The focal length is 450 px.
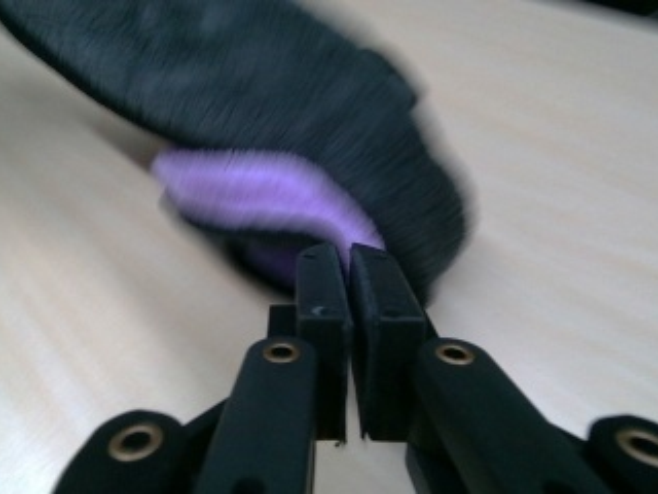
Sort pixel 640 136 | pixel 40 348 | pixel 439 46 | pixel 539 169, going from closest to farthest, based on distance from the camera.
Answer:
pixel 40 348, pixel 539 169, pixel 640 136, pixel 439 46

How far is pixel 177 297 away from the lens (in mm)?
206

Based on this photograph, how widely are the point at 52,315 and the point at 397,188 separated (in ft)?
0.543

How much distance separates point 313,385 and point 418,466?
0.080ft

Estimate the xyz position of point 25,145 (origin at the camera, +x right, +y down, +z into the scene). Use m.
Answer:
(-0.200, -0.067, 0.279)

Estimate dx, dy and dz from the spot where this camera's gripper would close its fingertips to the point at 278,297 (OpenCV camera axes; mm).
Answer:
(-25, 17, 95)

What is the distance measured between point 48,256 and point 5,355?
0.182ft

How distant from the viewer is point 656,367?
0.629ft

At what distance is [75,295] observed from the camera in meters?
0.205

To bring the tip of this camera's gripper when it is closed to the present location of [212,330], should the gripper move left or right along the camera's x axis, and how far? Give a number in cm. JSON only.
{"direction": "left", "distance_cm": 5.3}

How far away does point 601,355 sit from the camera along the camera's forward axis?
0.194 metres

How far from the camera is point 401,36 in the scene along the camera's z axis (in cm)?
38.3

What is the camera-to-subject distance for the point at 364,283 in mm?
82

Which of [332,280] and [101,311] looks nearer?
[332,280]

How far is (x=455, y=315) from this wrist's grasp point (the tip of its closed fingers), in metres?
0.110

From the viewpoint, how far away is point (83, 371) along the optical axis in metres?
0.181

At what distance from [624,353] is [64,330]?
0.243 m

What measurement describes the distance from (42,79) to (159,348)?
0.272 m

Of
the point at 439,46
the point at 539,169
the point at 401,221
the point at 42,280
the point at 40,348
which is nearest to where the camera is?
the point at 401,221

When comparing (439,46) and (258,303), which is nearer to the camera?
(258,303)

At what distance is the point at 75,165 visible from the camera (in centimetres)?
26.6

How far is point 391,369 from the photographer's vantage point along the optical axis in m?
0.073

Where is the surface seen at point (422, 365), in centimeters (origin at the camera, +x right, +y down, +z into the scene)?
(1.4, 1.8, 6.8)

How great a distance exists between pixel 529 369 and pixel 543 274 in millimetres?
53

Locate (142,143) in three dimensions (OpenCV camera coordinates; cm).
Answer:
(-12.1, -6.8, 28.2)

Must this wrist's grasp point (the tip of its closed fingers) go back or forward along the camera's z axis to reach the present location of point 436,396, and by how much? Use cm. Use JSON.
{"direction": "back", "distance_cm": 5.0}

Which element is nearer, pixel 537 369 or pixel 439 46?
pixel 537 369
